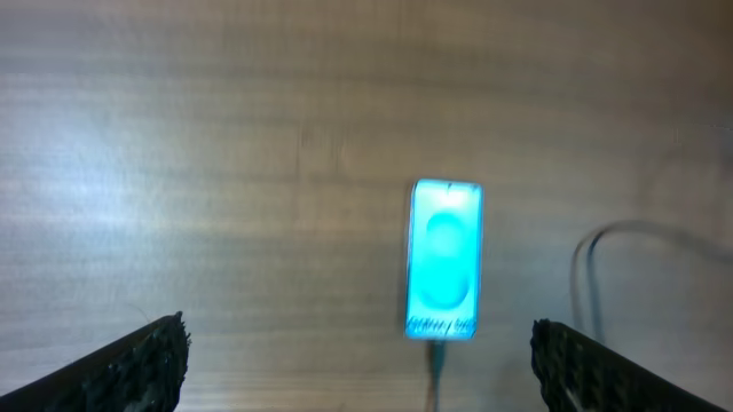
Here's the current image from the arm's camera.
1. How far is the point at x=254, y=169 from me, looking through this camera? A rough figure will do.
34 centimetres
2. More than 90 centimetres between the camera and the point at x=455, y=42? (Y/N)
N
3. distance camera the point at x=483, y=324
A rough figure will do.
36 centimetres
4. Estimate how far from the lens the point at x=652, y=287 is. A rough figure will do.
40 centimetres
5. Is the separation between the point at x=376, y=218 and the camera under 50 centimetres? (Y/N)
Y
